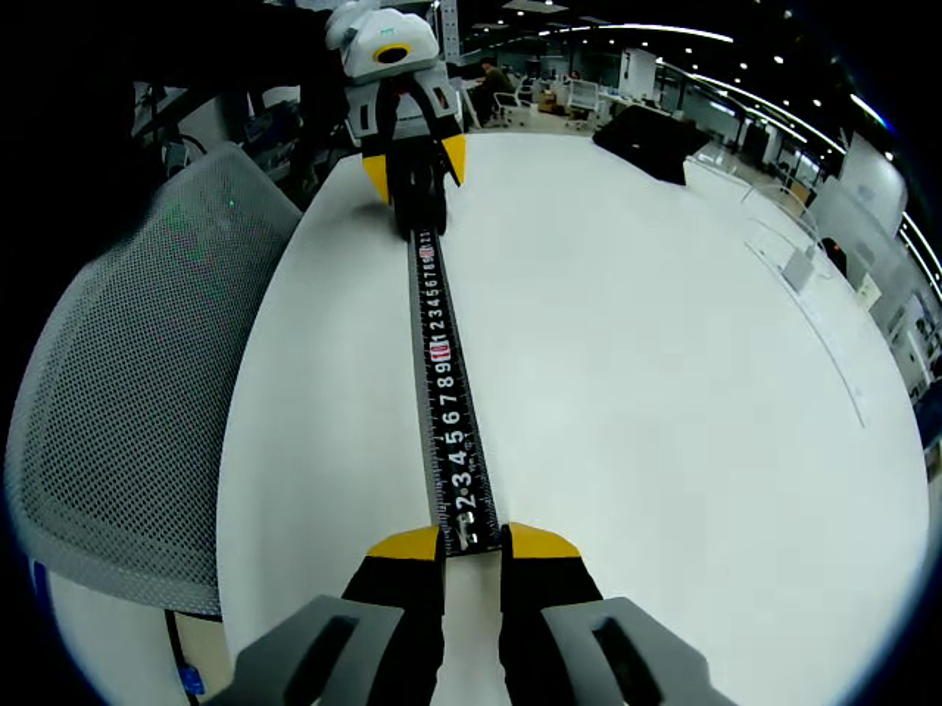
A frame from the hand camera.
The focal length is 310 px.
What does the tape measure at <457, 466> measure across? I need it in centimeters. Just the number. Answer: 2.6
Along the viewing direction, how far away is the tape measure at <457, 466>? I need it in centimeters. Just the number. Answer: 13.3
